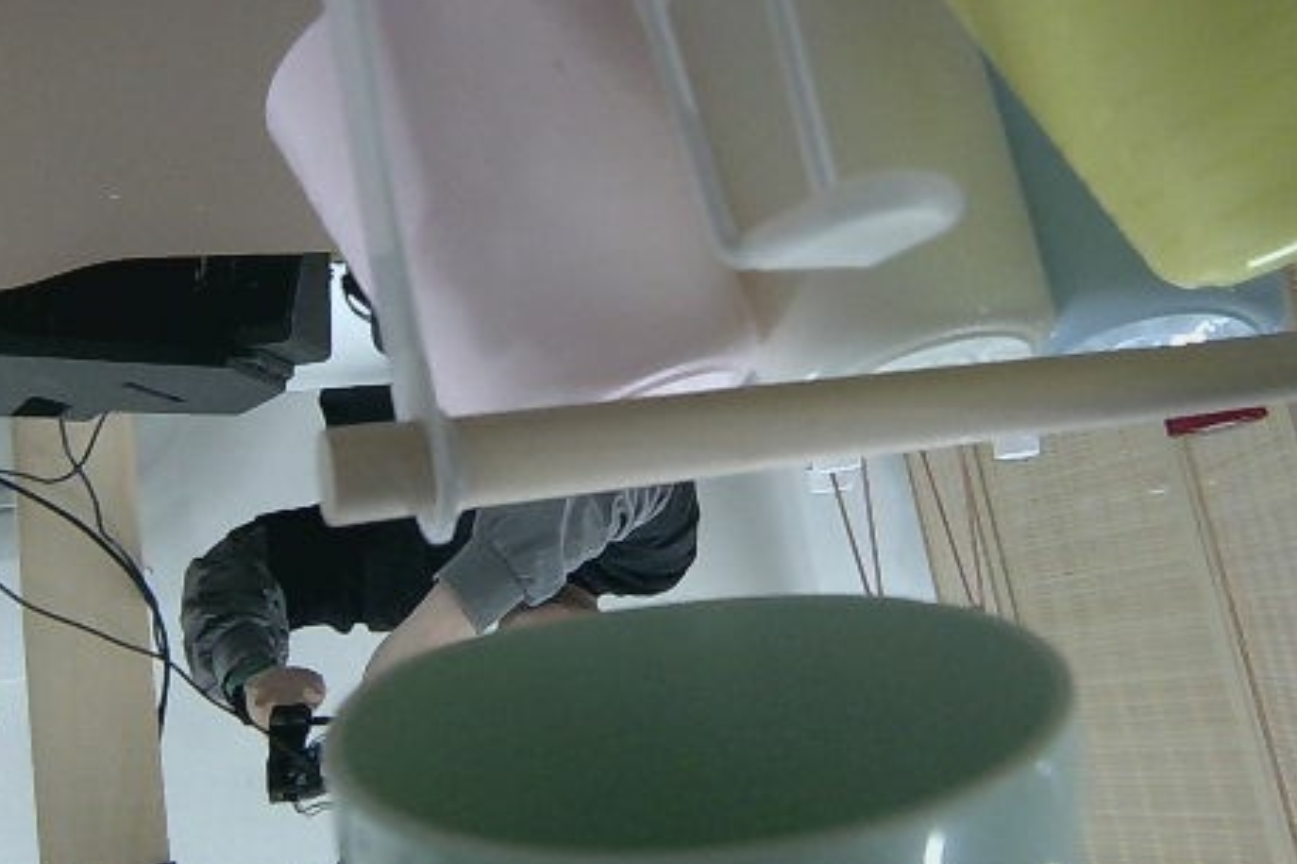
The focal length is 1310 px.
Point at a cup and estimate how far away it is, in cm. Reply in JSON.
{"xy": [780, 797], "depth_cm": 17.2}
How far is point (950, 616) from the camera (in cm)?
16.9
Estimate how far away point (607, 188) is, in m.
0.219
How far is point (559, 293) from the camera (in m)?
0.214
